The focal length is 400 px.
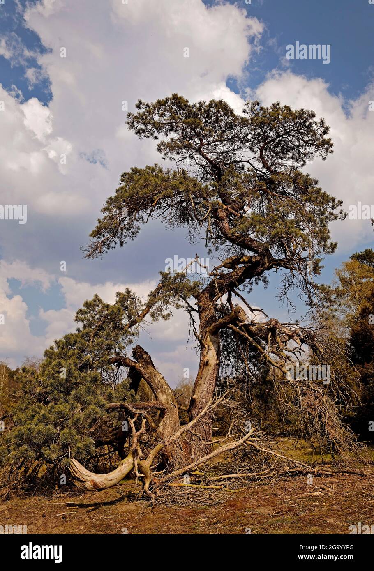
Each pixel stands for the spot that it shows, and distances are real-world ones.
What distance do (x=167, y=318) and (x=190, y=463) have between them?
3.25 metres

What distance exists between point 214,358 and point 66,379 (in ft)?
12.2

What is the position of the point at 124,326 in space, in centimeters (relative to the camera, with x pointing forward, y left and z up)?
(938, 147, -96)

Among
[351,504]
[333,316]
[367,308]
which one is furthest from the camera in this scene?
[367,308]

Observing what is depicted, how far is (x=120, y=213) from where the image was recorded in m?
10.4

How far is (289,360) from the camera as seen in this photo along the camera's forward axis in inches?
372

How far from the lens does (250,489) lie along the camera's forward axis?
711cm

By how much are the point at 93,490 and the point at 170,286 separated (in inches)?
179

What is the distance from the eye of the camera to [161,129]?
1095 centimetres

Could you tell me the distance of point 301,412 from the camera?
8.95m

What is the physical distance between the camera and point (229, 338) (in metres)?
11.5

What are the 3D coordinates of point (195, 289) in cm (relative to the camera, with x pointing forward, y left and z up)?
(956, -19, -9)

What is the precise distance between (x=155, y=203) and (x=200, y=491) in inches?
264

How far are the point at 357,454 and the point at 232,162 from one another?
27.0ft

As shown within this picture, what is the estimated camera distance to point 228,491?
6.93 metres

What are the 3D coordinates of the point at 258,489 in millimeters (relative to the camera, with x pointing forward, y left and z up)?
(7094, -1269, -3638)

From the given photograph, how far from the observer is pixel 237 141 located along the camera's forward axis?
37.4 feet

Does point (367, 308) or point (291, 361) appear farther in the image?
point (367, 308)

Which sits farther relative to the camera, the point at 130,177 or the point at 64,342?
the point at 130,177

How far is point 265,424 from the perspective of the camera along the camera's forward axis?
10.2 meters

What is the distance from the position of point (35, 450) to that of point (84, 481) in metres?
1.47
